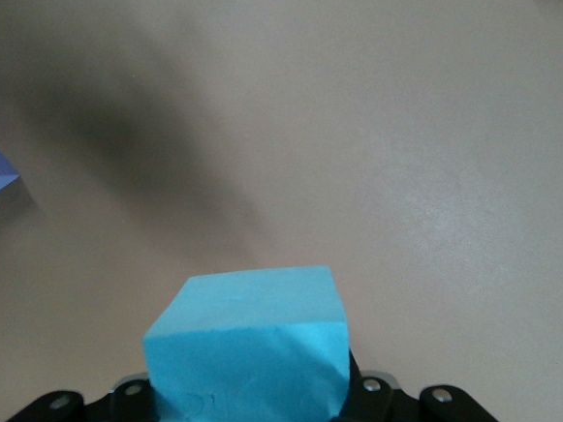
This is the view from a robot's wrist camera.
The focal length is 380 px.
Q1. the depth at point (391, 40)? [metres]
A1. 0.311 metres

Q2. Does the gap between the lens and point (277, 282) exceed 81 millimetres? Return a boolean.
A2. true

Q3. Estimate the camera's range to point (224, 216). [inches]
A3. 13.5 inches

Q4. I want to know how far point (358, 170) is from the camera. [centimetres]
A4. 33.1 centimetres

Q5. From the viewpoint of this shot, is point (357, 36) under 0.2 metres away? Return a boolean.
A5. false

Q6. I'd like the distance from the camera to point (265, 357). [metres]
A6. 0.111 metres

